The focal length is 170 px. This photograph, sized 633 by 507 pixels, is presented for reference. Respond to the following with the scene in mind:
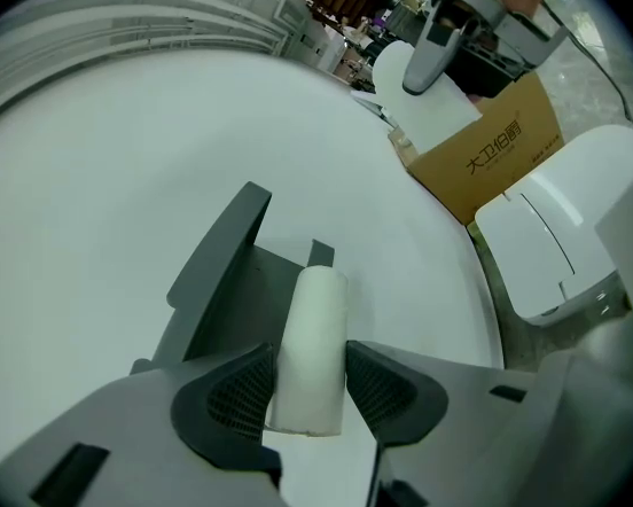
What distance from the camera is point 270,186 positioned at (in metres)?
0.267

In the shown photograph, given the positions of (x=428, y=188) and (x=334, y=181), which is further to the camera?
(x=428, y=188)

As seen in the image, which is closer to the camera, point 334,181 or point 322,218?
point 322,218

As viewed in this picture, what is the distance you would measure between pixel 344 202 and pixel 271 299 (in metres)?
0.255

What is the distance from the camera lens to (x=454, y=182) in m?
0.748

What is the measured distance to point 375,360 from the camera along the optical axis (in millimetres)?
66

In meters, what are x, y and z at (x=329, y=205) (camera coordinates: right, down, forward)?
(0.025, -0.089, 0.316)

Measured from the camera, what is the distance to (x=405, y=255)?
369 millimetres

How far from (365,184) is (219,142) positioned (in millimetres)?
359

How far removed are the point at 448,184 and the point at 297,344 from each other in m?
1.066

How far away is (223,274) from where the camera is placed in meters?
0.084

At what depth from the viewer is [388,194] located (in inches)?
19.38

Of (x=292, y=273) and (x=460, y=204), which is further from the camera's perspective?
(x=460, y=204)

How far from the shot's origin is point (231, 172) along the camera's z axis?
0.795 feet

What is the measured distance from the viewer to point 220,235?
0.093 m

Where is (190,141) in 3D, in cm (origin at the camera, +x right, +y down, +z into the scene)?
(-22.1, -20.3, 23.6)

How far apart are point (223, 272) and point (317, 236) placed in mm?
188

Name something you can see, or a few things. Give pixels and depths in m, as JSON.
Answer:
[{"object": "holder", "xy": [217, 279], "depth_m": 0.081}, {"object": "old roll", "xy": [315, 311], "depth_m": 0.100}]
